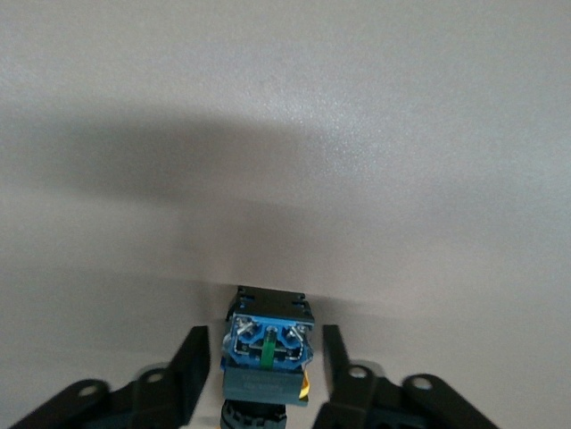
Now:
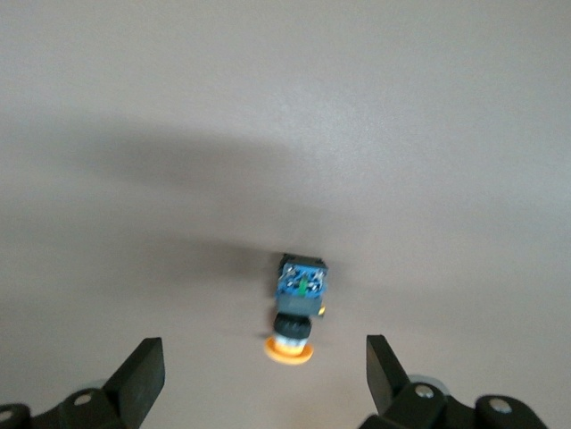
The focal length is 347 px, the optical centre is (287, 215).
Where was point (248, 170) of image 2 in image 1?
[161, 138]
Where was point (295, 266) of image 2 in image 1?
[253, 317]
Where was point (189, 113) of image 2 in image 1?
[37, 25]
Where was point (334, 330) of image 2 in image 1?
hidden
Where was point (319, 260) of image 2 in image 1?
[301, 298]
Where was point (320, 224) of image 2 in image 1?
[298, 237]
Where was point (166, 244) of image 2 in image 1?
[18, 276]
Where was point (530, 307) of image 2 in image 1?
out of view
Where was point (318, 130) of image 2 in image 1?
[291, 63]
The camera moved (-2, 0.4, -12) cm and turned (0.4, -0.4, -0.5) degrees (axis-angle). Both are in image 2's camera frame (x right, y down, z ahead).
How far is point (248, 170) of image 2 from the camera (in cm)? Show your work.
Same point in image 1: (161, 138)
Lens distortion: small
With the camera's turn undone = (161, 138) rotated by (-0.4, 0.4, 0.5) degrees = (165, 140)
Shift in x = 165 - 248 = -83 px
Pixels from centre = 165 - 287 = -122 px
Depth = (focal length · move right - pixels from centre · move ahead) / shift = (347 · (-2) - (-122) · (-12)) / (-83) = (-694 - 1464) / (-83) = -2158 / (-83) = 26.0 cm
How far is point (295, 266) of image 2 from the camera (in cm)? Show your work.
Same point in image 1: (253, 317)
Lens distortion: small
With the camera's turn undone = (253, 317) rotated by (-0.4, 0.4, 0.5) degrees = (254, 319)
Shift in y = 319 - 266 = 53 px
Pixels from centre = 319 - 215 = 104 px
Depth = (focal length · move down - pixels from centre · move ahead) / shift = (347 · 0.4 - 104 · (-12)) / 53 = (138.8 - (-1248)) / 53 = 1386.8 / 53 = 26.2 cm
